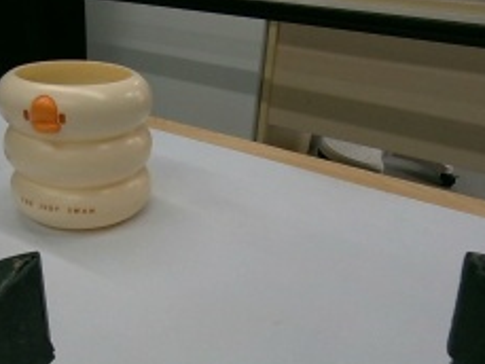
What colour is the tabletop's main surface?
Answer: White
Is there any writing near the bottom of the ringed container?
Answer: Yes, there is.
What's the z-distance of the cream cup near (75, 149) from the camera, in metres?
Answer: 0.290 m
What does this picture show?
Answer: A cream, three-ringed cup with an orange beak and small eyes stands on a white table, with dark gripper fingers at the lower edges of the view.
